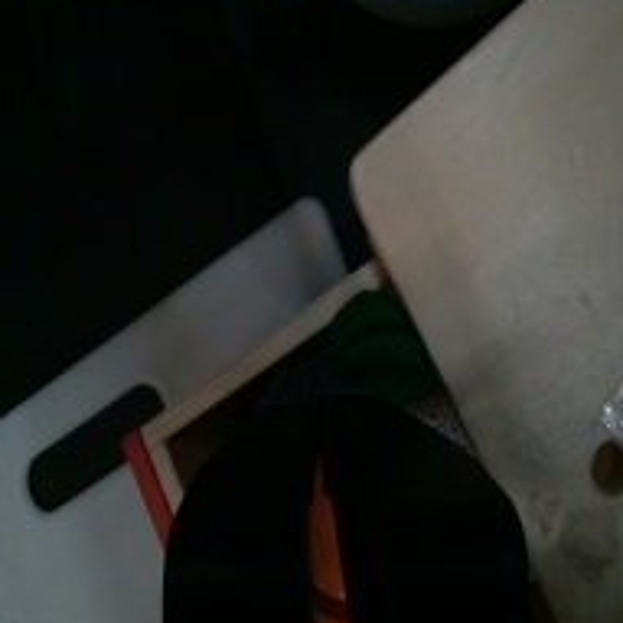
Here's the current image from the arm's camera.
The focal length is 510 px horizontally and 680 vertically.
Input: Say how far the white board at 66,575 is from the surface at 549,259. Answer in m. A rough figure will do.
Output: Roughly 0.24 m.
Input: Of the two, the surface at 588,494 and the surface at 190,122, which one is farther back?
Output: The surface at 190,122 sits farther back.
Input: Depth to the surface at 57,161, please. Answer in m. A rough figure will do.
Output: Its depth is about 0.25 m.
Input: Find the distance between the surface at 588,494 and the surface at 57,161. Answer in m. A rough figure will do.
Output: Just about 0.24 m.
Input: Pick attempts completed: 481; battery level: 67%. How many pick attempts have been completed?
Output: 481 pick attempts
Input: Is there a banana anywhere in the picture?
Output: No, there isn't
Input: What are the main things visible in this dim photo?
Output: Two boards, a wooden-edged item with a red side, something green, something orange, black gripper fingers
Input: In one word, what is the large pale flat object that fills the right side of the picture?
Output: Board
